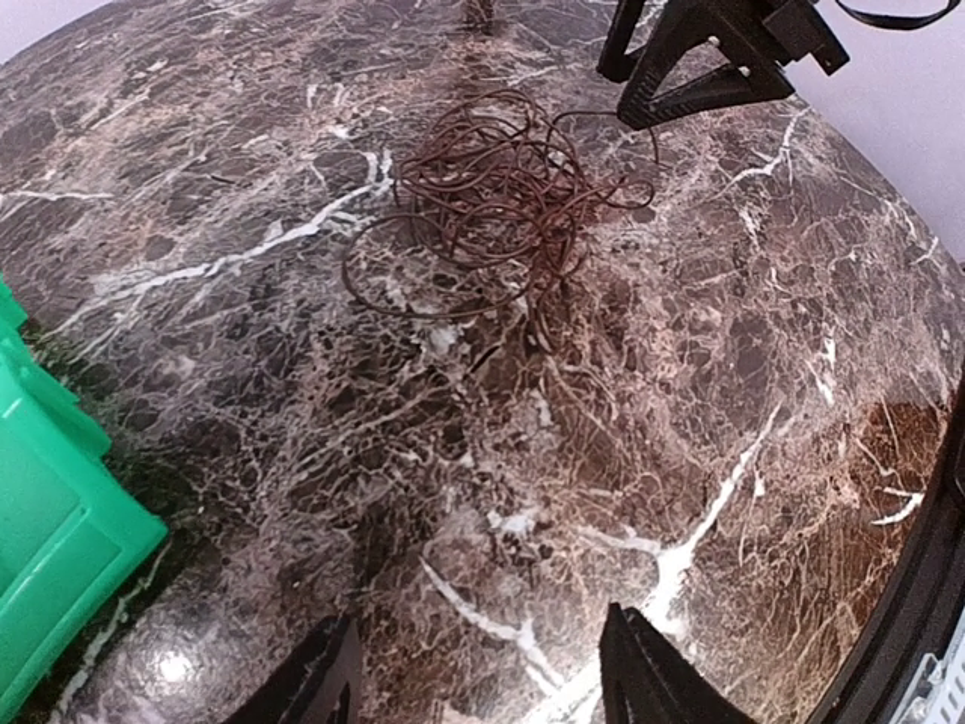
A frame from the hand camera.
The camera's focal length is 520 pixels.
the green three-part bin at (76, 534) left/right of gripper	left
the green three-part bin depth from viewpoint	12 centimeters
